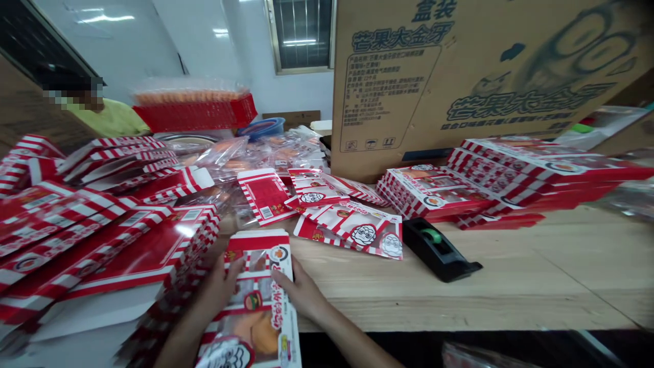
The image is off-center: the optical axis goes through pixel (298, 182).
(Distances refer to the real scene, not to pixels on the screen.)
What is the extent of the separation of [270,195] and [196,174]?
0.248m

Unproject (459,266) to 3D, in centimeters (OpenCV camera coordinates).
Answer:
(30.2, 21.0, 30.3)

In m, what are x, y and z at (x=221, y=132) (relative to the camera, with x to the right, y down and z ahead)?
(-0.399, -0.340, 0.819)

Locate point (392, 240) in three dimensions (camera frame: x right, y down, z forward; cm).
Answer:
(20.6, 16.9, 35.7)

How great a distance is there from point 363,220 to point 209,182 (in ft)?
1.421

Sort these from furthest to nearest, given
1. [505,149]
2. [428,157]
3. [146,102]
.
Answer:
[146,102] → [428,157] → [505,149]

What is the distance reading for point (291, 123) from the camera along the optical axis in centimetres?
192.9

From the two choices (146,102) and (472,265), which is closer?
(472,265)

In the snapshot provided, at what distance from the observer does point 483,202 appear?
1.161 feet

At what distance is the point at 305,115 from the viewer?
1.843 m

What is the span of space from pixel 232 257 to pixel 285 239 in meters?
0.112

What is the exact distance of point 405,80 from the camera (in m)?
0.348

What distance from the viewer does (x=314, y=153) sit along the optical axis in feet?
2.454

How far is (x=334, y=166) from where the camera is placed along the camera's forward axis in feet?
1.781

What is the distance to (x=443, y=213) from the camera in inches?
14.37

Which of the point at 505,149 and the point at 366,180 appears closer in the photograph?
the point at 505,149

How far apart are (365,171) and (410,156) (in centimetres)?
15.0

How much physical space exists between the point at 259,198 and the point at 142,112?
2.410 feet

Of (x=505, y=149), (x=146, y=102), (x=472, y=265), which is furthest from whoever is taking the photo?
(x=146, y=102)

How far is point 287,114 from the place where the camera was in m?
1.855

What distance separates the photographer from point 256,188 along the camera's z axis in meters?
0.488

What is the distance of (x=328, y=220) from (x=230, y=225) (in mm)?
302

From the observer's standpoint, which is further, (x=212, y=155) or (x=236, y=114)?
(x=236, y=114)
